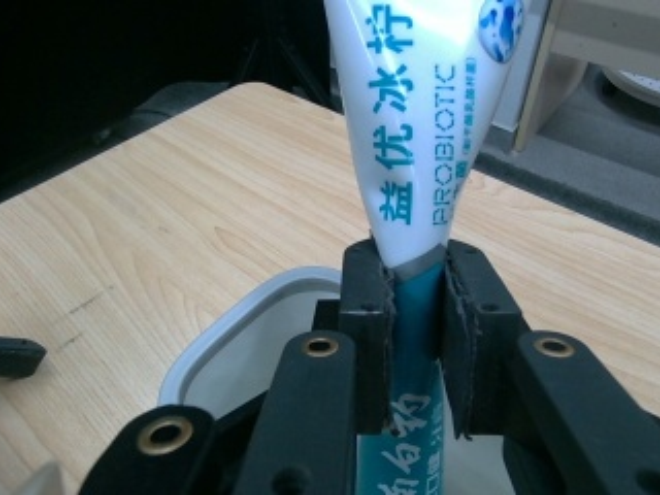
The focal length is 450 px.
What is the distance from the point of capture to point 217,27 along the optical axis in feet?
4.922

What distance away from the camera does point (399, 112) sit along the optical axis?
79 mm

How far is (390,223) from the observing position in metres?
0.088

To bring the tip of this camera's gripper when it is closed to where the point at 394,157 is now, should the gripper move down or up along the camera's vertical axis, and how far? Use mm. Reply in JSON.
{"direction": "up", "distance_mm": 23}

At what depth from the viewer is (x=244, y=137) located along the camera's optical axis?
1.415 ft

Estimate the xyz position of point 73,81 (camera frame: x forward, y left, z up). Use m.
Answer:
(1.281, 0.694, 0.453)

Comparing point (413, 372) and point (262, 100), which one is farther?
point (262, 100)

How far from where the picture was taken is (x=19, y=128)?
1.248 meters

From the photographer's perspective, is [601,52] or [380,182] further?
[601,52]

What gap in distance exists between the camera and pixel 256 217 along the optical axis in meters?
0.351

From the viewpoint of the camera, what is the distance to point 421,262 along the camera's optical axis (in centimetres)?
8.9

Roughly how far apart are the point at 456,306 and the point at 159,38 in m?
1.546

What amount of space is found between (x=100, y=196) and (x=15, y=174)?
1158mm

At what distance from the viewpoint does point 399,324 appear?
0.091 m

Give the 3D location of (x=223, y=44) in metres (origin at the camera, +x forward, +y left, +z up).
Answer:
(1.548, 0.354, 0.688)

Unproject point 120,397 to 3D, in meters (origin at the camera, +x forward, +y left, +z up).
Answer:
(0.260, 0.116, -0.083)

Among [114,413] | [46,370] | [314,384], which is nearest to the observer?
[314,384]

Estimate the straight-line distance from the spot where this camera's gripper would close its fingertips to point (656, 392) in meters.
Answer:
0.217

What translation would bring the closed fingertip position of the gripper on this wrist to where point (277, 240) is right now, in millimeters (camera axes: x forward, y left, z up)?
(222, 57, 12)

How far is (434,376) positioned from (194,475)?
5.5cm

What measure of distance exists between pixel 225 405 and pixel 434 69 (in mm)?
129

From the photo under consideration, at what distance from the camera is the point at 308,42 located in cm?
142.6

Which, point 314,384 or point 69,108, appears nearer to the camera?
point 314,384

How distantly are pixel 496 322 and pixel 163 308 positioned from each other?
0.868 ft

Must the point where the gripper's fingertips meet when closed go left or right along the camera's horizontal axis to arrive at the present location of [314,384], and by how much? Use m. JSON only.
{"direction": "left", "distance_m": 0.021}

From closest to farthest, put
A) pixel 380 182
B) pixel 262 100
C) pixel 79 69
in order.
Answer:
pixel 380 182
pixel 262 100
pixel 79 69

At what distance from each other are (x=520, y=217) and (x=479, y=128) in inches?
11.03
